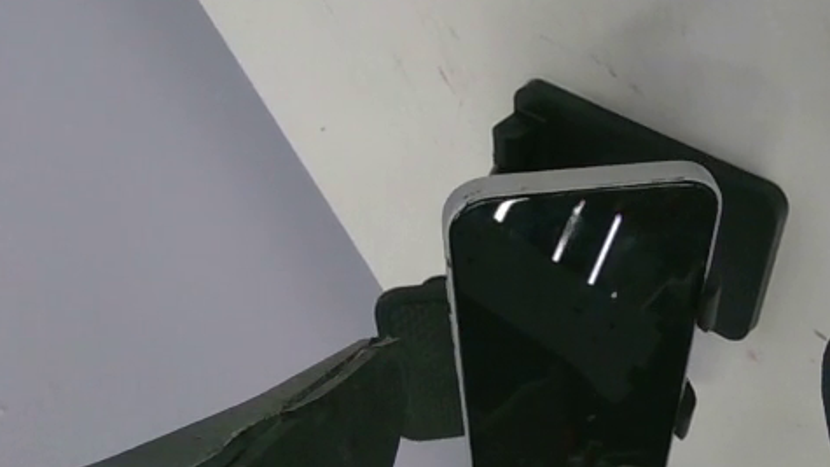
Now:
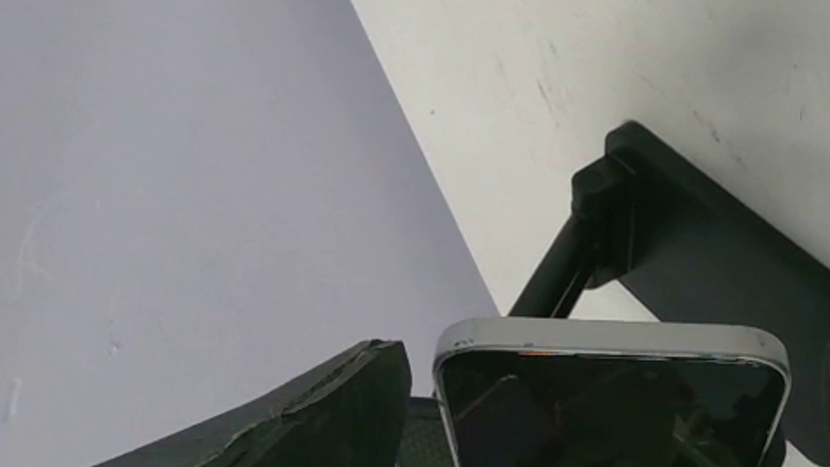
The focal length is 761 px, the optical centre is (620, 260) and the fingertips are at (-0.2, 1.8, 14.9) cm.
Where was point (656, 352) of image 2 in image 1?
[621, 183]
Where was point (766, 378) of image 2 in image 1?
[704, 201]
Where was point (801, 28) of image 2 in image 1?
out of view
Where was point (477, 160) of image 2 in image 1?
[372, 163]
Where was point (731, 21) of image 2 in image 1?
out of view
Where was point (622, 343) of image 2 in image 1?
[595, 180]
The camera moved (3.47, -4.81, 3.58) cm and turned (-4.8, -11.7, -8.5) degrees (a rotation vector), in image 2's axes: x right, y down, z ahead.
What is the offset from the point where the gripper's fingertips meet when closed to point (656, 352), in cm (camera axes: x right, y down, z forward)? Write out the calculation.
Match in image 1: (621, 183)
Lens distortion: small
Without the rotation = (621, 183) rotated by (4.8, 11.7, 8.5) degrees = (796, 128)
Shift in y = 128 - 352 = -224 px
Pixels from centre = 128 - 260 = -132 px
Depth = (focal length × move down - pixels from centre × move ahead) / shift = (761 × (-4.81) - (-132) × 3.58) / (-224) = (-3660.41 - (-472.56)) / (-224) = -3187.85 / (-224) = 14.2 cm
Right of the camera = (x - centre x) × depth / focal length = (656 - 620) × 14.2 / 761 = 0.7 cm
Down from the camera = (y - centre y) × depth / focal length = (352 - 260) × 14.2 / 761 = 1.7 cm
Offset = (right, down, depth) - fingertips = (0.7, 1.7, 14.2) - (-0.2, 1.8, 14.9) = (0.9, -0.1, -0.7) cm
Would closing now pinch that exact spot? yes
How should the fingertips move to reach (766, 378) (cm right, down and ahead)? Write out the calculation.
Match in image 1: (704, 201)
Lens distortion: small
Without the rotation = (704, 201) rotated by (4.8, 11.7, 8.5) degrees = (882, 158)
Shift in y = 158 - 378 = -220 px
Pixels from centre = 158 - 260 = -102 px
Depth = (focal length × move down - pixels from centre × move ahead) / shift = (761 × (-4.81) - (-102) × 3.58) / (-220) = (-3660.41 - (-365.16)) / (-220) = -3295.25 / (-220) = 15.0 cm
Right of the camera = (x - centre x) × depth / focal length = (766 - 620) × 15.0 / 761 = 2.9 cm
Down from the camera = (y - centre y) × depth / focal length = (378 - 260) × 15.0 / 761 = 2.3 cm
Offset = (right, down, depth) - fingertips = (2.9, 2.3, 15.0) - (-0.2, 1.8, 14.9) = (3.1, 0.5, 0.1) cm
Would closing now pinch that exact spot? maybe
